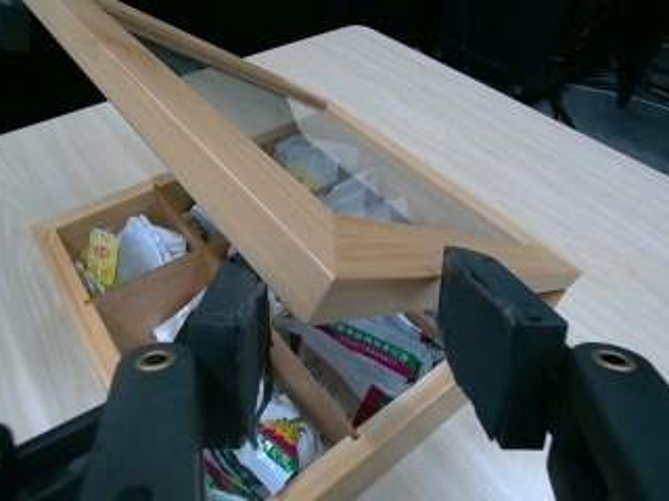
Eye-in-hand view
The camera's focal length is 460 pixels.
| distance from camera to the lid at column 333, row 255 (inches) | 3 |
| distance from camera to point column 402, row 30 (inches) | 64 |
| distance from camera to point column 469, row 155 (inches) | 19 |
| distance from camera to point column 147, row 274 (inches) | 10 |
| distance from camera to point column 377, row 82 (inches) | 22 |
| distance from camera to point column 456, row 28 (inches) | 69 |
